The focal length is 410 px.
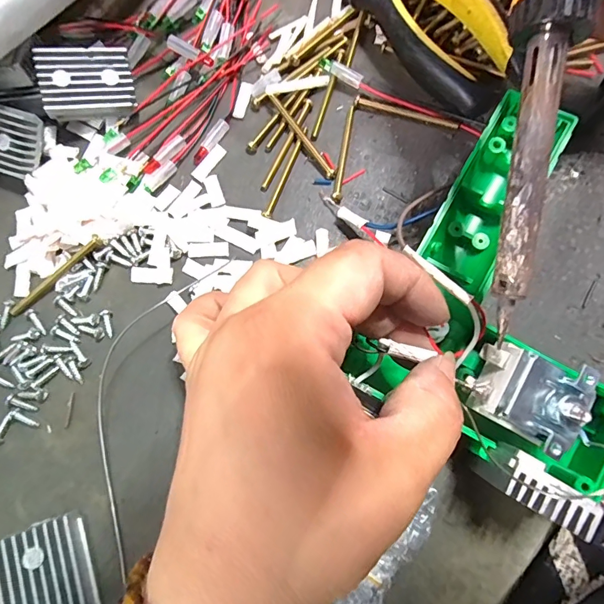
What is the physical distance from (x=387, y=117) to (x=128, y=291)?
164mm

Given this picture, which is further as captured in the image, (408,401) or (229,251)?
(229,251)

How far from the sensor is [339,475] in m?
0.10

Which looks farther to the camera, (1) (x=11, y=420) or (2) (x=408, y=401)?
(1) (x=11, y=420)

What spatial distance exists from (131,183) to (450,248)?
0.17 m

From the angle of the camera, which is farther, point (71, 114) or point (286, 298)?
point (71, 114)

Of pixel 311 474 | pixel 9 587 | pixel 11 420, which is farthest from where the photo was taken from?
pixel 11 420

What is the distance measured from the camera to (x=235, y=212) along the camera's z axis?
0.694ft

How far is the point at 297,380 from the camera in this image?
0.10 m

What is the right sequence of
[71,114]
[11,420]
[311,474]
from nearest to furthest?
[311,474] < [11,420] < [71,114]

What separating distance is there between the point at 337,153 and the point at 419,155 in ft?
0.14

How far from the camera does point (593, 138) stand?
20.7 cm

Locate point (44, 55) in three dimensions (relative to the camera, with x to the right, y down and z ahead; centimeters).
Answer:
(-12.9, -12.3, 20.4)

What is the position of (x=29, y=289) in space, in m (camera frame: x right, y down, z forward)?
(-0.138, -0.006, 0.206)

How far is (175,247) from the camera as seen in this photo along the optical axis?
0.21 meters

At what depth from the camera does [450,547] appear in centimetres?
17.6

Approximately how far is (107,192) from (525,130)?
0.621 ft

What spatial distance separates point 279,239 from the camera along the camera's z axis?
8.14 inches

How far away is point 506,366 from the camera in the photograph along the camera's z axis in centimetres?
15.9

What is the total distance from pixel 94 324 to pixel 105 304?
0.037 feet

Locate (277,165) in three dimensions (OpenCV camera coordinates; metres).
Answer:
(-0.013, -0.072, 0.216)

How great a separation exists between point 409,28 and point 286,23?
2.96 inches

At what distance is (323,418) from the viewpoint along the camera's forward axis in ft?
0.34
